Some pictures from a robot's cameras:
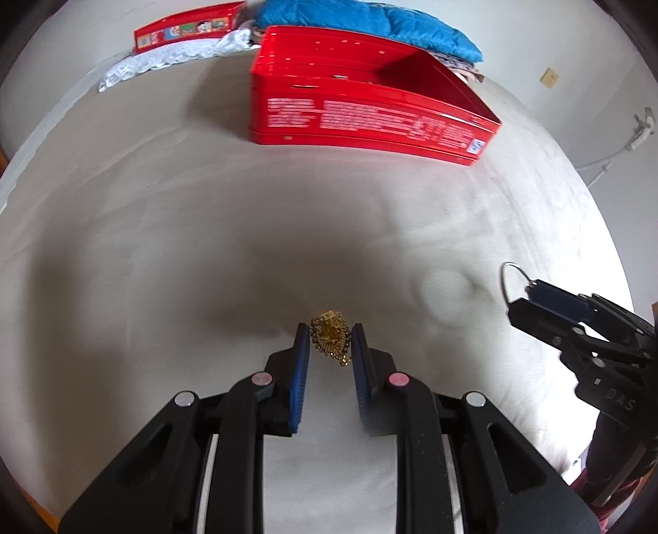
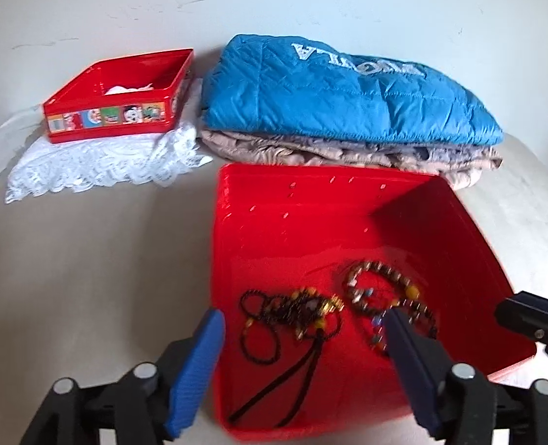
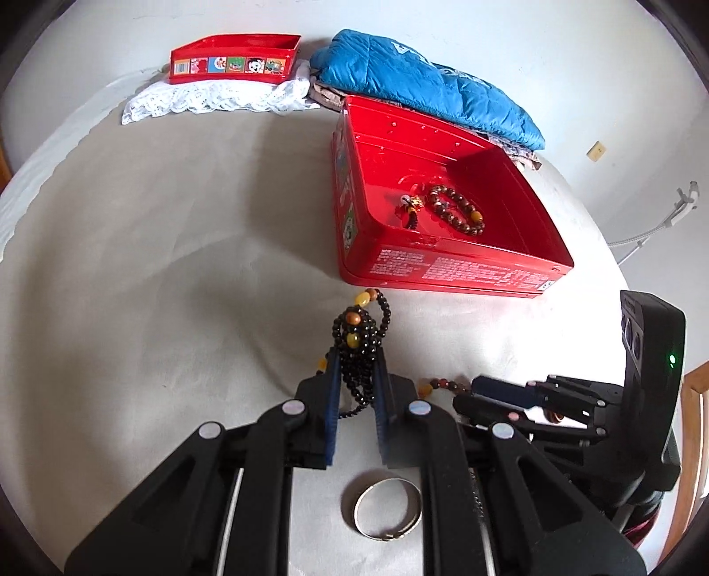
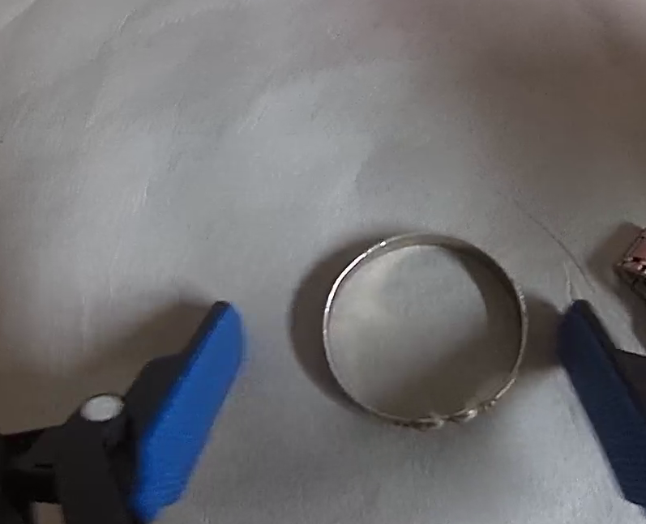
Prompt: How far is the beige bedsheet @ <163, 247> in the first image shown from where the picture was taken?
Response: Around 0.145 metres.

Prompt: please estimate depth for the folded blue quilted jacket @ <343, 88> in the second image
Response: I'd say 0.372 metres.

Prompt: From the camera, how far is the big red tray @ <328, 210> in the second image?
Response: Roughly 0.338 metres from the viewpoint.

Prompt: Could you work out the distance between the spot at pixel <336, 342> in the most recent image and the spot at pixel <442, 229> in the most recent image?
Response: Estimated: 0.040 metres.

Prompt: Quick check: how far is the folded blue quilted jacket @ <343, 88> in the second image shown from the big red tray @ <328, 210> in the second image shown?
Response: That's roughly 0.174 metres.

